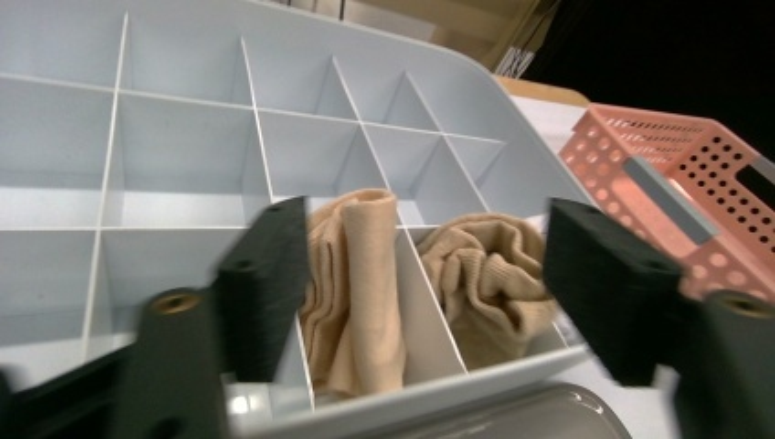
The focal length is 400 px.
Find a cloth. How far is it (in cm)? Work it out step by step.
Position in the image: (483, 251)
Endpoints: (467, 216), (523, 349)
Span in pixels = √((523 - 467)² + (349 - 216)²) = 144 px
True span ≈ 6.5 cm
Distance from the camera = focal length · true span / span in pixels = 400 · 6.5 / 144 = 18.1 cm
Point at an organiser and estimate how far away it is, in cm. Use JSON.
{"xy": [194, 110], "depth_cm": 19.8}
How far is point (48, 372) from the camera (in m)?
0.149
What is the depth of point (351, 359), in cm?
16.8
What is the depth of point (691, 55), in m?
1.144
